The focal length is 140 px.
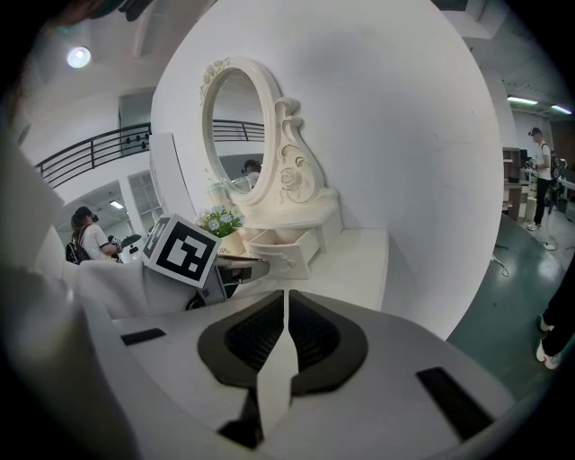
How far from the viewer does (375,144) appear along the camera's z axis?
25.8 centimetres

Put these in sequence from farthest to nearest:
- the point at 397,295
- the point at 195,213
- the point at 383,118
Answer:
the point at 195,213
the point at 397,295
the point at 383,118

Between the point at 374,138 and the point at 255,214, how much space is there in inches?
18.30

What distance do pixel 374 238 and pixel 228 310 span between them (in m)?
0.34

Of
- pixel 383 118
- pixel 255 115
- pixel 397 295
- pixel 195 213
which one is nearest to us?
pixel 383 118

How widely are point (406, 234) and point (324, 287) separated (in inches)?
10.55

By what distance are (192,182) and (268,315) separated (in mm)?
1330

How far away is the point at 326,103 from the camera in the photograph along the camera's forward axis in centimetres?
27.3

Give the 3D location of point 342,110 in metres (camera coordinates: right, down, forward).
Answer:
(0.132, -0.287, 0.262)

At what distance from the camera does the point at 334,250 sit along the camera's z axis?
0.31 metres

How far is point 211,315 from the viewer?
6.2cm

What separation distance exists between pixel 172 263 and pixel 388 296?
0.57 metres

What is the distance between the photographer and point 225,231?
409 mm

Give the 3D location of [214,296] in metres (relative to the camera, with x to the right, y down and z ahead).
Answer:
(-0.089, 0.082, 0.139)

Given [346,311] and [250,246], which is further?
[250,246]

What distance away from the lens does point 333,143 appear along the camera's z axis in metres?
0.31

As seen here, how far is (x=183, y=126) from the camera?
0.78 m

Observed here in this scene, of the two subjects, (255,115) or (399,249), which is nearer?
(399,249)

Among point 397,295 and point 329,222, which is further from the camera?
point 397,295

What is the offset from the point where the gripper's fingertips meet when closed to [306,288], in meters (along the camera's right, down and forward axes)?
(0.038, 0.056, 0.120)

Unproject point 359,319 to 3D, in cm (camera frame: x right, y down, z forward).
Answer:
(3.8, 5.0, 6.1)

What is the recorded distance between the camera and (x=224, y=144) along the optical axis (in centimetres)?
58.3

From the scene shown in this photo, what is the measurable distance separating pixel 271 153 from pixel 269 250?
0.975 feet

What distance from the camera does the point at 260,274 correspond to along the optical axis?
22.8 cm

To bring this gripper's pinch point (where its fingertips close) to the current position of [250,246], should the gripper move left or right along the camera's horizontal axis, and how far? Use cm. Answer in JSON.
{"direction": "left", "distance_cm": 7.8}

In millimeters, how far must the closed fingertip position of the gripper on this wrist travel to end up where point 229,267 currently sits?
100

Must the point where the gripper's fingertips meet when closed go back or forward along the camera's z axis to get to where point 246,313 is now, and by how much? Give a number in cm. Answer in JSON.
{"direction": "back", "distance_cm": 3.8}
